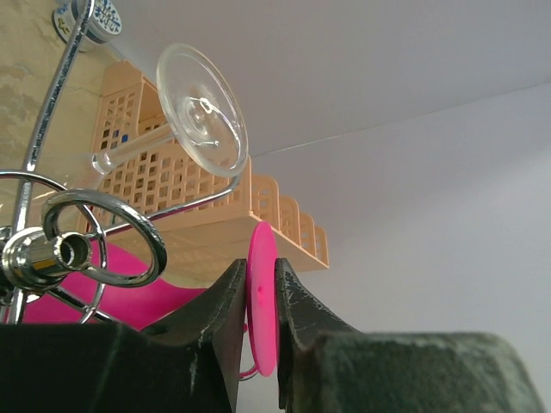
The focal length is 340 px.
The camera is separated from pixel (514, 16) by 58.5 cm.
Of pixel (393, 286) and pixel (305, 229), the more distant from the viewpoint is pixel (393, 286).
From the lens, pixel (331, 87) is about 73.7 cm away.
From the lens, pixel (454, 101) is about 79.1 cm away.
